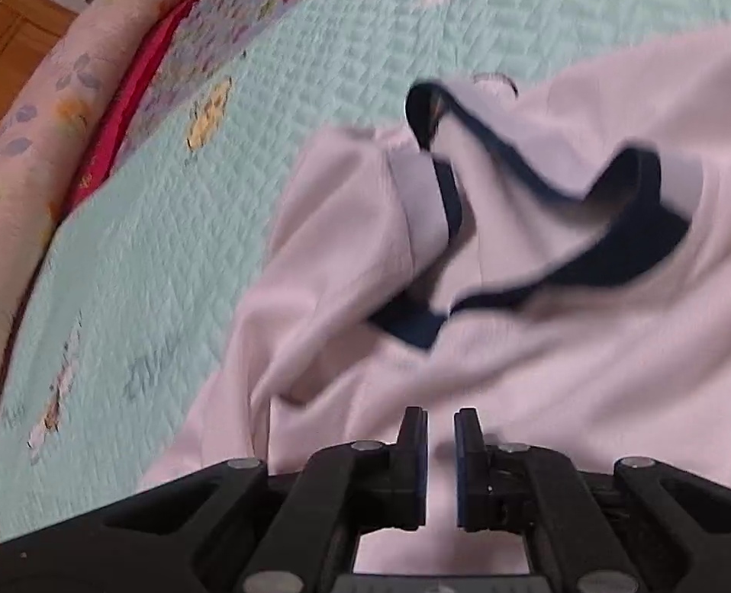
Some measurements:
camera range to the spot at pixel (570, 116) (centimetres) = 17.7
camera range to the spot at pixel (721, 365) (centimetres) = 11.8
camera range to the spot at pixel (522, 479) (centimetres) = 9.1
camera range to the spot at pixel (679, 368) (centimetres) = 12.2
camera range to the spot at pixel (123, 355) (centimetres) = 48.5
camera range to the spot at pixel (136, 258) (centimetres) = 56.7
